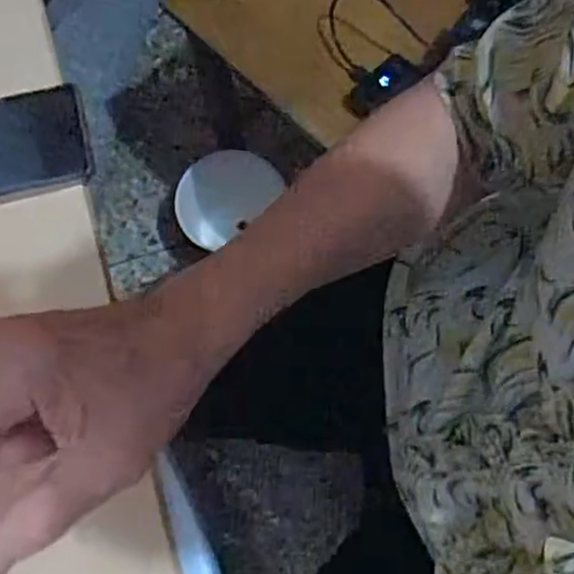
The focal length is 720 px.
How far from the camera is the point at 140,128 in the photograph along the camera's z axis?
3.940 feet

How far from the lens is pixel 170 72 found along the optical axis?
1.249 meters

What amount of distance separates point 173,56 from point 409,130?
98.2 centimetres

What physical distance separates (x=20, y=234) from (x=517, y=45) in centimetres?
34.0

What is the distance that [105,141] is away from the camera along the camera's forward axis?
118.0 centimetres

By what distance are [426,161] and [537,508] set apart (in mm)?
184

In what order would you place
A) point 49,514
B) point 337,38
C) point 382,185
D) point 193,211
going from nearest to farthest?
point 49,514 → point 382,185 → point 337,38 → point 193,211

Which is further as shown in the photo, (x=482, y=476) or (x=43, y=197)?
(x=43, y=197)

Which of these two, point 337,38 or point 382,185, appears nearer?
point 382,185

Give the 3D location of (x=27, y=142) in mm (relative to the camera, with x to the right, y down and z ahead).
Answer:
(-199, -112, 549)

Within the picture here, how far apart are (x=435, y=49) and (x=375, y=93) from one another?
92 millimetres

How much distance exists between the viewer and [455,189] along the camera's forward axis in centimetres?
39.1

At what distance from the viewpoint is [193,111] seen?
1.225 metres

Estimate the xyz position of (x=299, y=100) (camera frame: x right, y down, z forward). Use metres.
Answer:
(0.014, -0.209, 0.784)

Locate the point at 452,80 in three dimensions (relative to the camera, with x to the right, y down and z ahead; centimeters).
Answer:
(9.3, -11.6, 39.0)

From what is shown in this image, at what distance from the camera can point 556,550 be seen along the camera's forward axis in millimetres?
321

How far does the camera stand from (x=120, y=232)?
1.183 metres

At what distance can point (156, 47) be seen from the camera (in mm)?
1273

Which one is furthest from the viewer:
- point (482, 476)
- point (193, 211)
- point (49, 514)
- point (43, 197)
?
point (193, 211)

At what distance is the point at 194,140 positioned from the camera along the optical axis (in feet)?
4.026

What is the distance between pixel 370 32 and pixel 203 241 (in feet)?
1.608

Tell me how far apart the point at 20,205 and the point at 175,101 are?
2.545 ft

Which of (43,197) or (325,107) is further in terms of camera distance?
(325,107)
